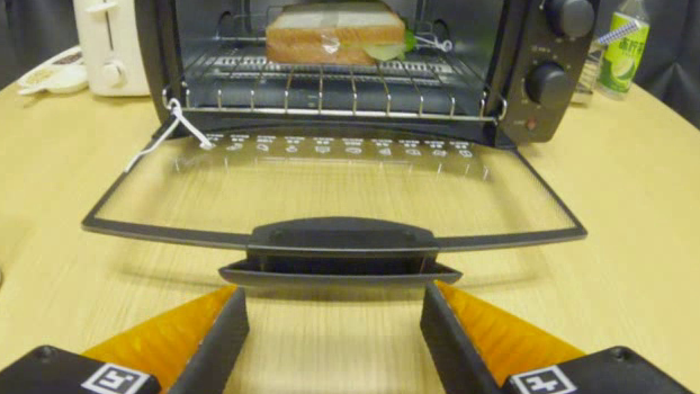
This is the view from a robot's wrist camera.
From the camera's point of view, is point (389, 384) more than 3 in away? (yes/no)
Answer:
yes
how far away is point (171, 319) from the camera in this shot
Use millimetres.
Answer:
about 117 mm
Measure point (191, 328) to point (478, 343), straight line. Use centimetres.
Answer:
about 9.7 cm
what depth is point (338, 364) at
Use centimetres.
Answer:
about 15.0 cm
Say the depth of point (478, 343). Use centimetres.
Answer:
about 10.6 cm
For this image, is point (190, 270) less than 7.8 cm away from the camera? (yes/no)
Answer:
no
